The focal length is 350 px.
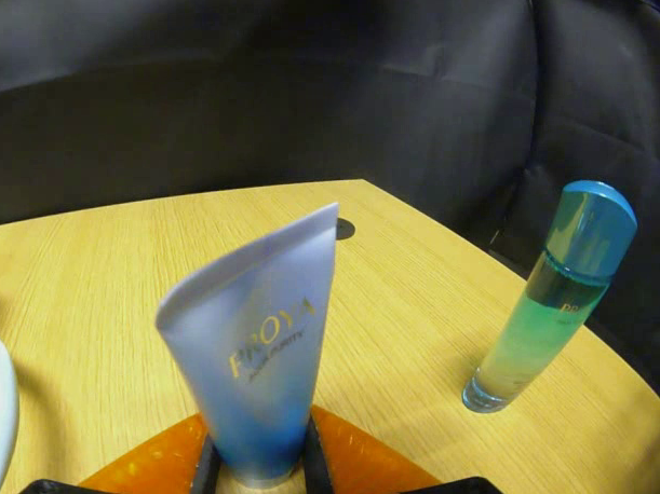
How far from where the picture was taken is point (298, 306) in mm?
85

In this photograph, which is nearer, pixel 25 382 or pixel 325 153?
pixel 25 382

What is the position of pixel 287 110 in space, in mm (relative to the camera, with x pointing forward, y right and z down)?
(387, -45, -190)

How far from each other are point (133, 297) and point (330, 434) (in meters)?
0.182

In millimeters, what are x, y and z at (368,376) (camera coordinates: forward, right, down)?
(184, 25, 84)

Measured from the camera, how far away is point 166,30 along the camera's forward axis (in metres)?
0.266

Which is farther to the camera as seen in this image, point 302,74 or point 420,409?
point 302,74

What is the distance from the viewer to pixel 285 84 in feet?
1.204

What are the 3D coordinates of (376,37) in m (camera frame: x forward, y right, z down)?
(0.378, 0.077, -0.318)

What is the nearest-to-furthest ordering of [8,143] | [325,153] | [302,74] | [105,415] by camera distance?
1. [105,415]
2. [8,143]
3. [302,74]
4. [325,153]

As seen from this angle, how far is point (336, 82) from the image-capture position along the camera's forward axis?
0.394 m

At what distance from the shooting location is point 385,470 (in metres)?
0.086

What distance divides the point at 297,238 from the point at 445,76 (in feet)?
1.676

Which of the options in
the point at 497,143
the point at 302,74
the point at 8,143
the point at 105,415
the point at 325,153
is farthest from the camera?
the point at 497,143

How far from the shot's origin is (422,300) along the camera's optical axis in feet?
0.833

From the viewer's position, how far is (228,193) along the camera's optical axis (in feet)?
1.287

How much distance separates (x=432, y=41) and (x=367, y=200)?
0.303 meters

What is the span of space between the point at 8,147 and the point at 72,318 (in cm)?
25.7

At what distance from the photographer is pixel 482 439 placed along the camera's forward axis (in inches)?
6.02

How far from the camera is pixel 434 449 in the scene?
0.146 meters

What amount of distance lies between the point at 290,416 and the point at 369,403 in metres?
0.087

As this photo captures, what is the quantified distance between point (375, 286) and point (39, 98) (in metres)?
0.396
